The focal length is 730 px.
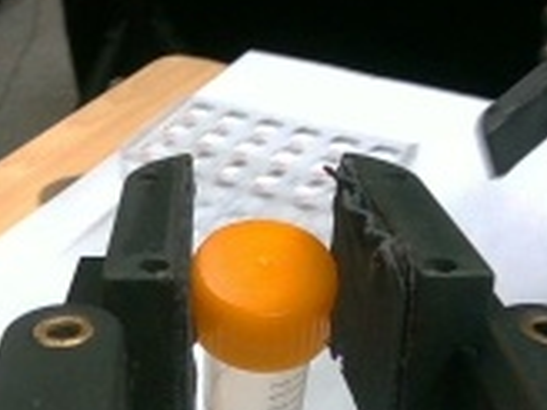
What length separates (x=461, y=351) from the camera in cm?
7.8

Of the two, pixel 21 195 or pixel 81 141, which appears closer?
pixel 21 195

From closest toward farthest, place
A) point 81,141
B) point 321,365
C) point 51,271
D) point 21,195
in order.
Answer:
point 321,365 < point 51,271 < point 21,195 < point 81,141

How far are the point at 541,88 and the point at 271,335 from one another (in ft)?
0.682

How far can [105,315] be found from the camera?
71 millimetres

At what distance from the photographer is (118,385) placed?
63mm

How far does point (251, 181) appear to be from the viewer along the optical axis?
39.7 cm

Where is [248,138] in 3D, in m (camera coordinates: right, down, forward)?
(-0.016, -0.040, 0.431)

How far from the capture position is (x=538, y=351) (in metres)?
0.071

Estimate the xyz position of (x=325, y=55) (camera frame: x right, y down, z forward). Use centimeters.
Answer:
(8.7, -26.6, 129.7)

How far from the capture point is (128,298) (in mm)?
75

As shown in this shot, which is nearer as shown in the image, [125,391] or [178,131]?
[125,391]

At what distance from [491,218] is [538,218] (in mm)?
29

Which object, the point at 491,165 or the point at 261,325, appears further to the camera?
the point at 491,165

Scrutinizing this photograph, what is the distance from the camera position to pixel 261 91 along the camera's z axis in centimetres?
62.5

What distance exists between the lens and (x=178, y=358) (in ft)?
0.259

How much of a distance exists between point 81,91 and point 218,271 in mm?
1669

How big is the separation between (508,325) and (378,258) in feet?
0.050

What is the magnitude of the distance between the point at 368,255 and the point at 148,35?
63.47 inches

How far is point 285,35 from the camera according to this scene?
1354 mm

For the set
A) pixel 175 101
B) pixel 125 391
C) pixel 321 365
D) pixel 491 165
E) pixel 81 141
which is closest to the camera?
pixel 125 391

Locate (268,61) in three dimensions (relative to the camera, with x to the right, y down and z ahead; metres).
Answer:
(-0.007, -0.133, 0.674)

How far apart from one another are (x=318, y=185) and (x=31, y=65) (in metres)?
1.962
